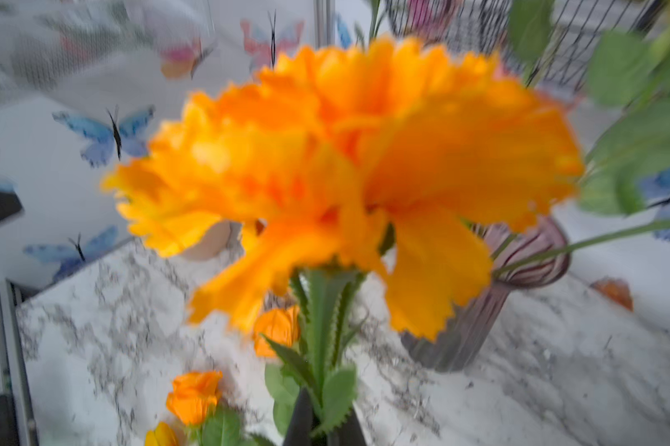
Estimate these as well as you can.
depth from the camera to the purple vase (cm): 32.6
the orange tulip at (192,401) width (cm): 5.8
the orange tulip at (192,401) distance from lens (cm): 32.2
